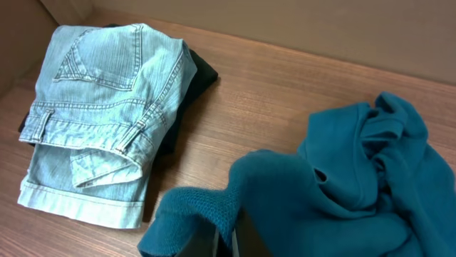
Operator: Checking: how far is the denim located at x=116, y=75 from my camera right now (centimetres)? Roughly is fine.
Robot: about 35cm
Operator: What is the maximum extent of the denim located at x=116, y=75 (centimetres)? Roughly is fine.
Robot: about 30cm
